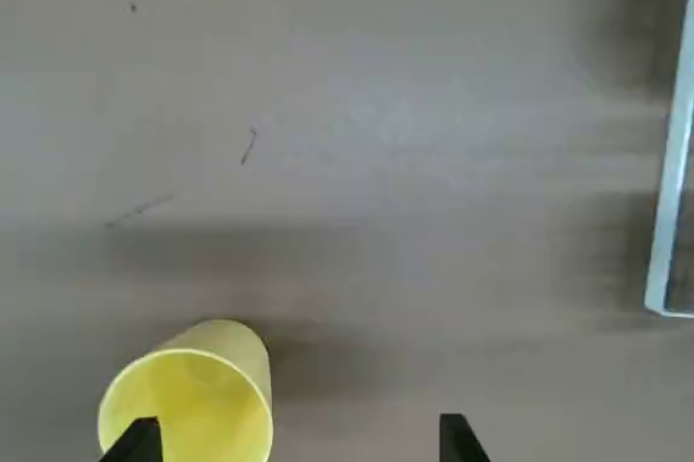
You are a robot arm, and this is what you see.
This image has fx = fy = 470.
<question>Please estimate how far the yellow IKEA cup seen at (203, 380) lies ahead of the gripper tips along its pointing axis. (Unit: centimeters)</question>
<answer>12.4 cm along the approach axis.</answer>
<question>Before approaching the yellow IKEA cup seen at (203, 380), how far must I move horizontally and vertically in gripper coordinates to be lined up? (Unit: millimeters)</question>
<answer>Shift 69 mm to the left and 38 mm down.</answer>
